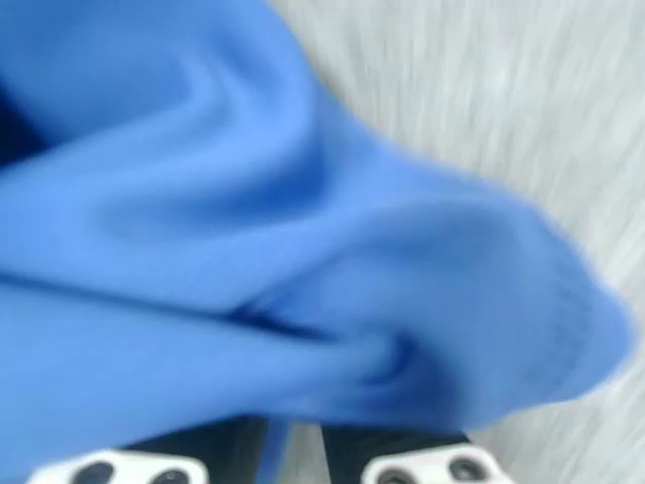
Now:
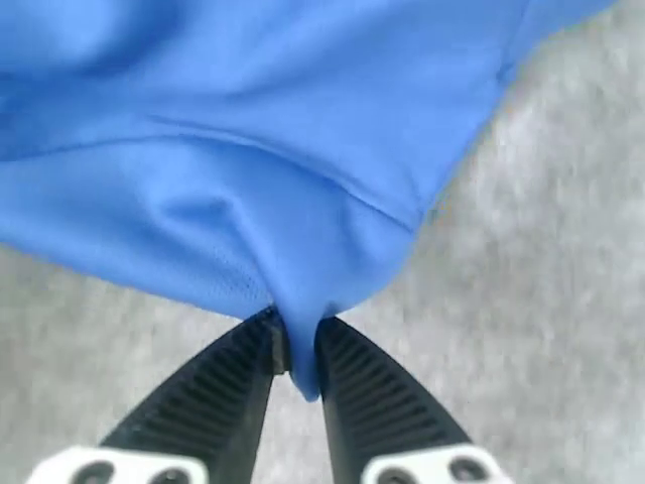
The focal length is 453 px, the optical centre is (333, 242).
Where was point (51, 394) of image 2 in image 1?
out of view
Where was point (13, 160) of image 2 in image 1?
out of view
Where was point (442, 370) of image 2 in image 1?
out of view
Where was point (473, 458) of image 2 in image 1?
on the gripper
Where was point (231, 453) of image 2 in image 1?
on the gripper
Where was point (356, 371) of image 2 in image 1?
on the gripper
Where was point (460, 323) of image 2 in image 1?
out of view
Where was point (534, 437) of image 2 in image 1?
out of view
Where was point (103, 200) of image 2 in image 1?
out of view
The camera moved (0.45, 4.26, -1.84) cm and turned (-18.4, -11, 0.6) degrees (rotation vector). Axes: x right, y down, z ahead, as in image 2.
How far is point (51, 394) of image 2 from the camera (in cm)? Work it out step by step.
Same point in image 1: out of view, so can't triangulate
Depth ≈ 19.1 cm
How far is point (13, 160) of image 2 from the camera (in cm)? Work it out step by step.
Same point in image 1: out of view, so can't triangulate
Depth ≈ 14.9 cm
